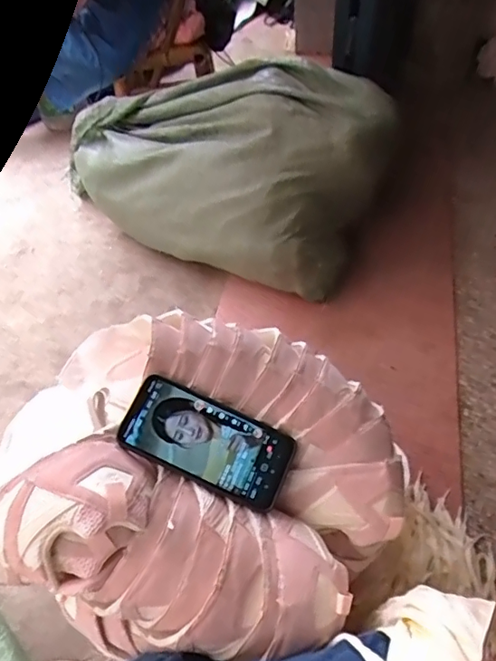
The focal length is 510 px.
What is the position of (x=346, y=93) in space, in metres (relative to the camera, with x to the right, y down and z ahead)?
(0.203, -0.488, 1.058)

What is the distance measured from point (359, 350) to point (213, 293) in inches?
14.85

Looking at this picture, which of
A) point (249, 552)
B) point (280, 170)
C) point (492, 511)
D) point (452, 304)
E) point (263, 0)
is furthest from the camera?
point (263, 0)

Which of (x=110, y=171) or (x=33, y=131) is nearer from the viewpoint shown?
(x=110, y=171)

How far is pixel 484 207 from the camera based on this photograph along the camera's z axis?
129.4 centimetres

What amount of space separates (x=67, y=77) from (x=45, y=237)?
19.13 inches

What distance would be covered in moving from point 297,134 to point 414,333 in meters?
0.476

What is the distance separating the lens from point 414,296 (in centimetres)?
114.9

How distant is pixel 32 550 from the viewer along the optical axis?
430 mm

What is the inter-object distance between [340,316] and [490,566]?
0.535 m

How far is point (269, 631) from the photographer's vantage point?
17.23 inches

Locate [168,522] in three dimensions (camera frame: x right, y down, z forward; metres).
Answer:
(-0.069, 0.168, 0.449)

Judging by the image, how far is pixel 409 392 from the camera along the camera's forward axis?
100.8cm

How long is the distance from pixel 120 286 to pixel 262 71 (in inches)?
22.84

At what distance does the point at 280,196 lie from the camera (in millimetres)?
1029

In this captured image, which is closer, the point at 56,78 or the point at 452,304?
the point at 452,304

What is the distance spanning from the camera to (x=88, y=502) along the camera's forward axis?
0.426m

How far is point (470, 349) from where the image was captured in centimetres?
105.6

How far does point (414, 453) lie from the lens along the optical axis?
36.51 inches

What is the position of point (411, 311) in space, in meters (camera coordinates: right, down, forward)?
(0.358, -0.043, 1.125)

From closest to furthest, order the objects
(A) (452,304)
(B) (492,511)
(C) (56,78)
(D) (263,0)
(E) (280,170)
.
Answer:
1. (B) (492,511)
2. (E) (280,170)
3. (A) (452,304)
4. (C) (56,78)
5. (D) (263,0)

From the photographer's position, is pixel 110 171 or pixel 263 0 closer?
pixel 110 171

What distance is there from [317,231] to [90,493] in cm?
80.7
